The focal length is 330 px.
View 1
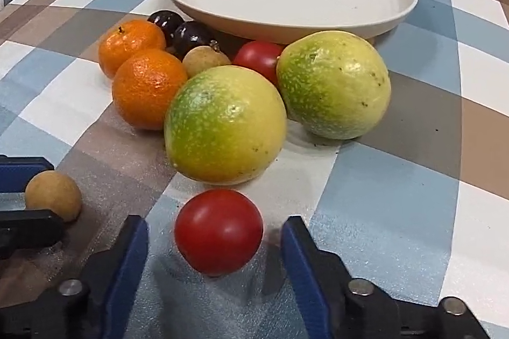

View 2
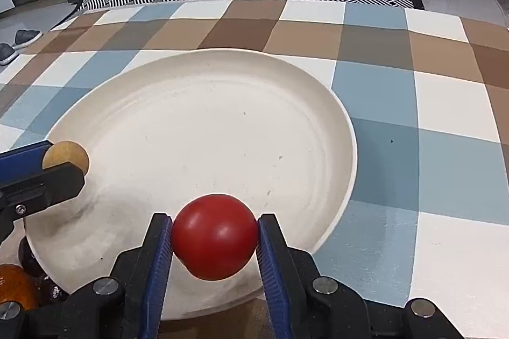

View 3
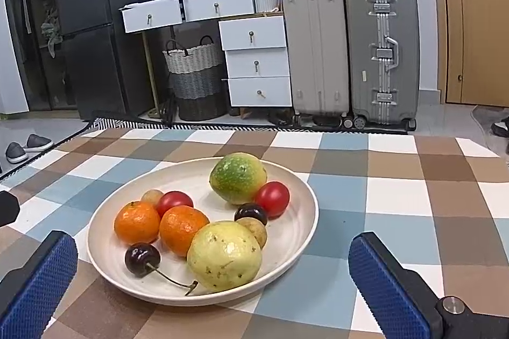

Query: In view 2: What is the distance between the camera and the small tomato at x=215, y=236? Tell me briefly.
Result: Roughly 0.114 metres from the viewpoint.
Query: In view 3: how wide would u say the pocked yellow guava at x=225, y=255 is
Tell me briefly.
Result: About 0.052 metres, judging by the image.
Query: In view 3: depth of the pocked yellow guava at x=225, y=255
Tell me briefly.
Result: Its depth is about 0.220 metres.
